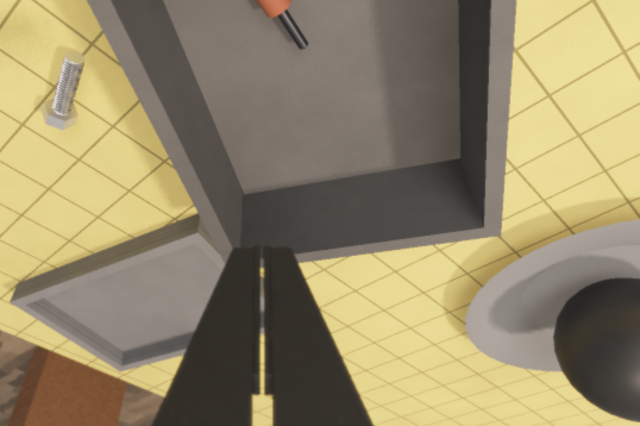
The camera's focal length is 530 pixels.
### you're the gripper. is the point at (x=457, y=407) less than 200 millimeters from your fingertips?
No

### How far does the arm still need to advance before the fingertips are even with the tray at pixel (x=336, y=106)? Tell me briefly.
Still 113 millimeters.

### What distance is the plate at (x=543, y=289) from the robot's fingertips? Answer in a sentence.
It measures 259 millimeters.

